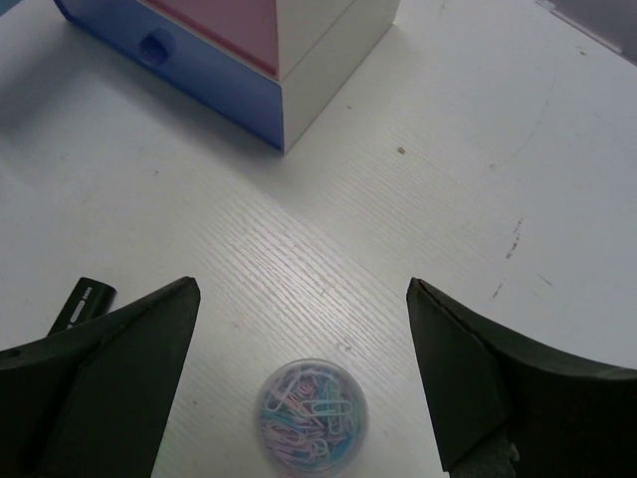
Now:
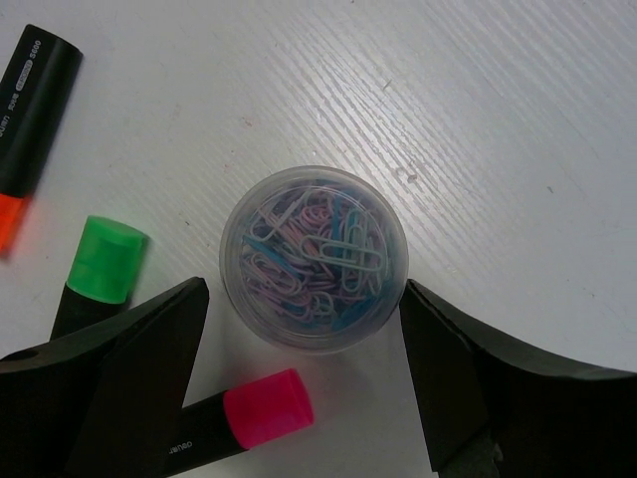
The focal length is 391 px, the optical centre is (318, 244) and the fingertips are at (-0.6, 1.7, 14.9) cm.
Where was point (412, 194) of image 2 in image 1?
[350, 359]
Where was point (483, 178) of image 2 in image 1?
[392, 343]
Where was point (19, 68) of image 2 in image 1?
[74, 306]
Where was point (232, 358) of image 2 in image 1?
out of view
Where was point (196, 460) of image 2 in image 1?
out of view
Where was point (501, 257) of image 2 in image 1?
[414, 393]
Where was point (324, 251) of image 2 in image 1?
[315, 409]
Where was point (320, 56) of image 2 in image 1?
[279, 278]
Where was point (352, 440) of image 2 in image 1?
out of view
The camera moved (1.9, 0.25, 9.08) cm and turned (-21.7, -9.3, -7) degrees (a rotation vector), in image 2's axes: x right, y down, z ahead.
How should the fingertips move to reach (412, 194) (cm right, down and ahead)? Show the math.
Match in image 1: (350, 359)
Lens distortion: small
Without the rotation = (350, 359) rotated by (21.7, 9.3, 7) degrees = (408, 216)
Disparity in y = 216 - 194 = 22 px
Pixels from centre = 216 - 244 = -28 px
Depth = (focal length * move down - pixels from centre * move ahead) / disparity = (391 * 0.25 - (-28) * 9.08) / 22 = (97.75 - (-254.24)) / 22 = 351.99 / 22 = 16.0 cm
Right of the camera = (x - centre x) * depth / focal length = (412 - 318) * 16.0 / 391 = 3.8 cm
Down from the camera = (y - centre y) * depth / focal length = (194 - 244) * 16.0 / 391 = -2.0 cm
From the fingertips = (right, down, depth) - fingertips = (3.8, -2.0, 16.0) - (-0.6, 1.7, 14.9) = (4.4, -3.7, 1.1) cm
Is that point where the fingertips would close? no
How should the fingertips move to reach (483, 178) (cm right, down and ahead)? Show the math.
Match in image 1: (392, 343)
Lens distortion: small
Without the rotation = (392, 343) rotated by (21.7, 9.3, 7) degrees = (454, 206)
Disparity in x = 454 - 483 = -29 px
Pixels from centre = 454 - 318 = 136 px
Depth = (focal length * move right - pixels from centre * move ahead) / disparity = (391 * 1.9 - 136 * 9.08) / (-29) = (742.9 - 1234.88) / (-29) = -491.98 / (-29) = 17.0 cm
Right of the camera = (x - centre x) * depth / focal length = (483 - 318) * 17.0 / 391 = 7.2 cm
Down from the camera = (y - centre y) * depth / focal length = (178 - 244) * 17.0 / 391 = -2.9 cm
From the fingertips = (right, down, depth) - fingertips = (7.2, -2.9, 17.0) - (-0.6, 1.7, 14.9) = (7.8, -4.6, 2.1) cm
Is that point where the fingertips would close? no
